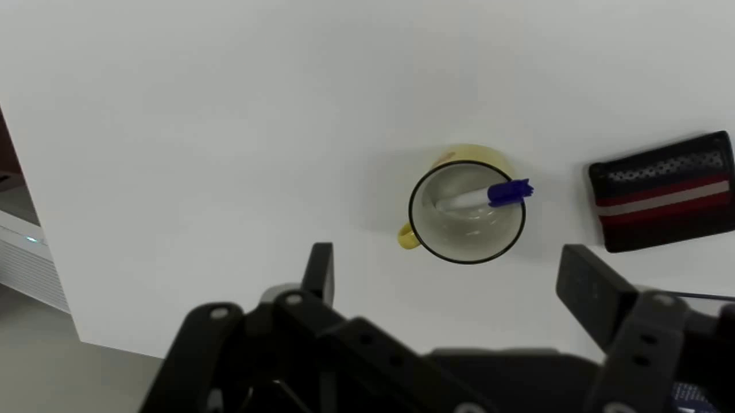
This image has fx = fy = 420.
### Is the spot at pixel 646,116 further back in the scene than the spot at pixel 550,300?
no

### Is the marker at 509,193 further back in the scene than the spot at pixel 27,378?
no

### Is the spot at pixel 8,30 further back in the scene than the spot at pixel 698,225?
yes

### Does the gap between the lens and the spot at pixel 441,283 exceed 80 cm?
no

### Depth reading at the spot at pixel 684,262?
~40.9 cm

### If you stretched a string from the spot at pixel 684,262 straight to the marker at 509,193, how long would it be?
~22.5 cm

